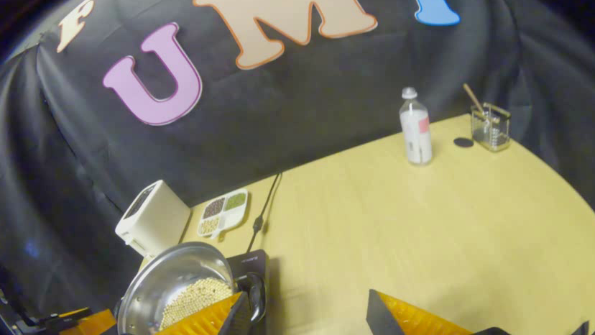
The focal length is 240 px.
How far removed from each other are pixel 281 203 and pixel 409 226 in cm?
31.7

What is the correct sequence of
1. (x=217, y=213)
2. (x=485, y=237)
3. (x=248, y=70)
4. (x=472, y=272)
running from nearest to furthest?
(x=472, y=272) < (x=485, y=237) < (x=248, y=70) < (x=217, y=213)

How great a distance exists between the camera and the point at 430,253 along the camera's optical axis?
28.3cm

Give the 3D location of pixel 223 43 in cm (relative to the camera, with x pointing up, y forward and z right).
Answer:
(37.2, 49.2, -19.0)

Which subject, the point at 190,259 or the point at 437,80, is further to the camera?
the point at 437,80

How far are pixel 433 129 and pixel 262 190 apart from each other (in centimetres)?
55.1

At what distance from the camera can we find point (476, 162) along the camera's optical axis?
0.41m

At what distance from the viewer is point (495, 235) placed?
0.25 m

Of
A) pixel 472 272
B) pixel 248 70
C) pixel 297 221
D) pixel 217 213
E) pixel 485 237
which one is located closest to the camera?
pixel 472 272

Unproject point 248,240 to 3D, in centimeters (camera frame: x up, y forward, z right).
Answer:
(-18.5, 48.8, -11.4)

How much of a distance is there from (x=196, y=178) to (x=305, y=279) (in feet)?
1.71

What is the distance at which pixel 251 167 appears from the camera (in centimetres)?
69.0

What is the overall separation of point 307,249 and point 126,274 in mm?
804

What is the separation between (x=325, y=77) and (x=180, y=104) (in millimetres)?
399

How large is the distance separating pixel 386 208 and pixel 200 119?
0.54m

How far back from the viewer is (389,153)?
0.58 metres

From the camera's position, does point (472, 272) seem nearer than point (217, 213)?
Yes

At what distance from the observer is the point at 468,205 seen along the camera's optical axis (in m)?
0.33

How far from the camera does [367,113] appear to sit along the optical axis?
2.026 feet

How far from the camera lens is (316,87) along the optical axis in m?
0.57

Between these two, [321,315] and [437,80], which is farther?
[437,80]

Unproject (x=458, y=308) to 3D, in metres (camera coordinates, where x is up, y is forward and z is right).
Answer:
(-0.193, 0.184, 0.208)

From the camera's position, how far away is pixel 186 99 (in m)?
0.56
